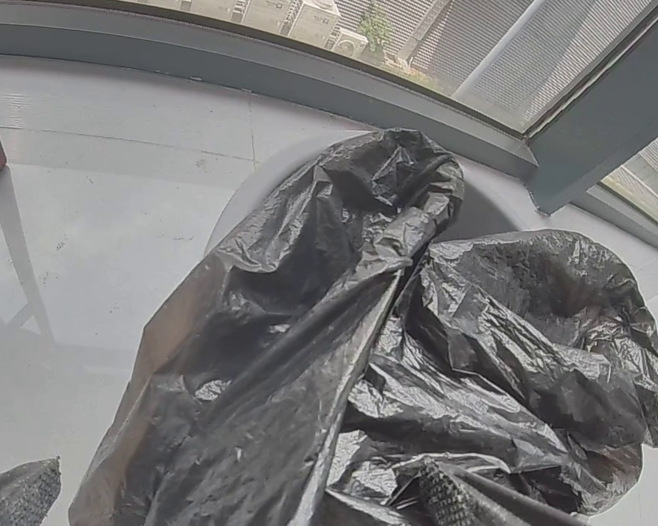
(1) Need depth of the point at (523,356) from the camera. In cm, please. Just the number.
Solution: 12.7
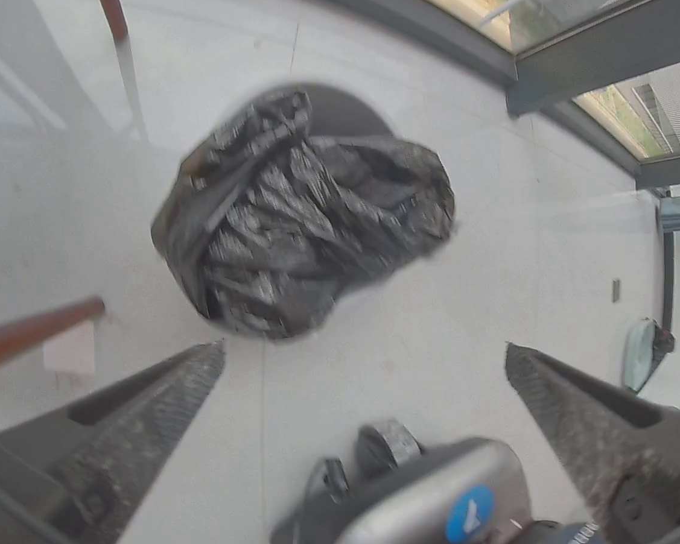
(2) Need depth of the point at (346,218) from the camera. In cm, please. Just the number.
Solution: 25.5
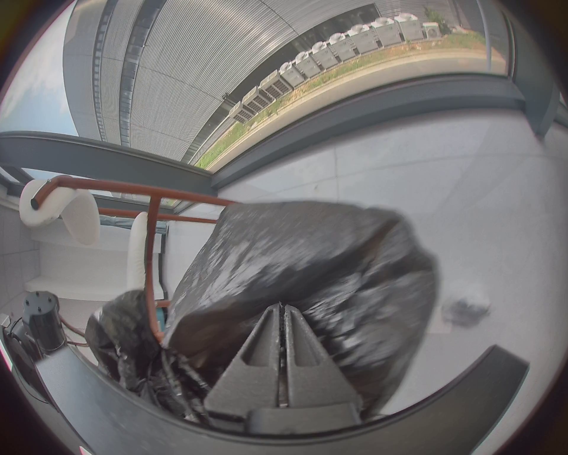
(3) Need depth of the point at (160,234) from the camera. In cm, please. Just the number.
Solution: 202.7
